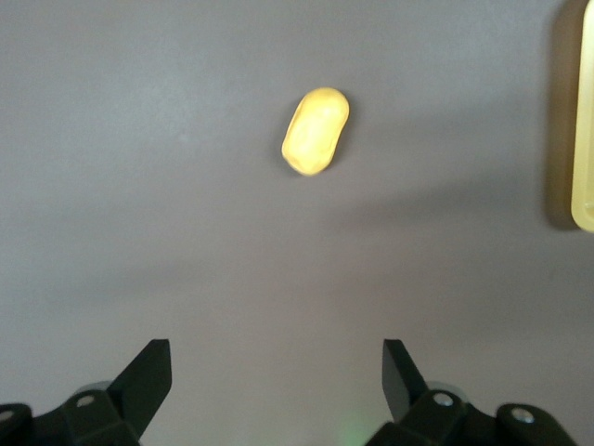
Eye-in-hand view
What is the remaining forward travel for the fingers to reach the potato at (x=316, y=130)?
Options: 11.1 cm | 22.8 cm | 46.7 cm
22.8 cm
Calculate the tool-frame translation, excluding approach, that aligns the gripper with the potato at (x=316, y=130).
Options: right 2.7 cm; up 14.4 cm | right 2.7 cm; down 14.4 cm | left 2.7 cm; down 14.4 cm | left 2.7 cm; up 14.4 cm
right 2.7 cm; up 14.4 cm
